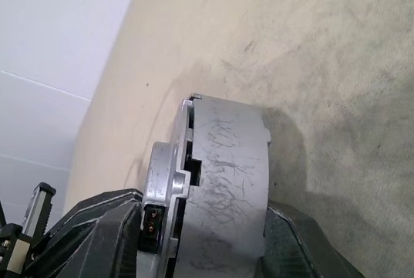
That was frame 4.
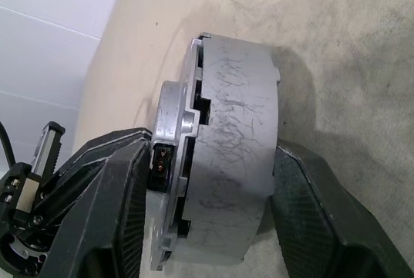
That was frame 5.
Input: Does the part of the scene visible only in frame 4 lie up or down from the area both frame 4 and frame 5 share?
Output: up
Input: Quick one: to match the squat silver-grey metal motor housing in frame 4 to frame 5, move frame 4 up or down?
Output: up
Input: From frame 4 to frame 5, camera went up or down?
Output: down
